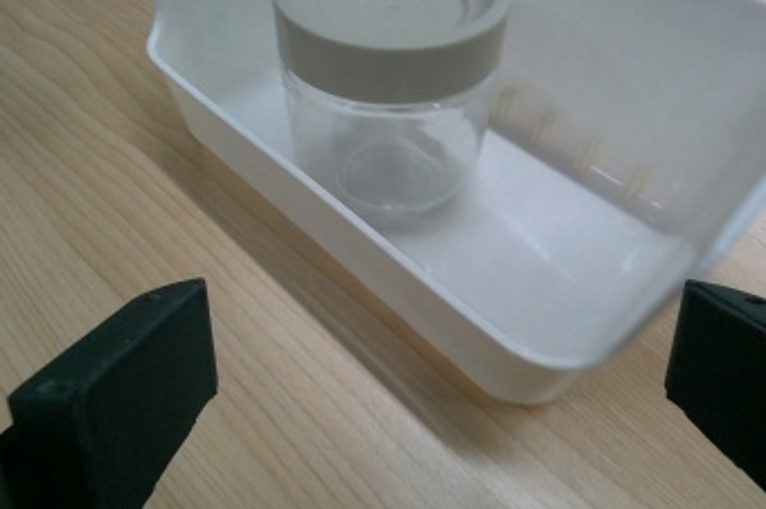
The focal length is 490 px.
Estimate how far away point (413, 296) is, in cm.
15.7
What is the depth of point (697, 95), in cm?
19.3
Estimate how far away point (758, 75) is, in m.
0.18
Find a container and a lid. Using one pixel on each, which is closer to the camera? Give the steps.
Container: pixel (670, 97), depth ≈ 20.0 cm
Lid: pixel (381, 50), depth ≈ 13.9 cm
Comparison: 13.9 < 20.0
Answer: lid
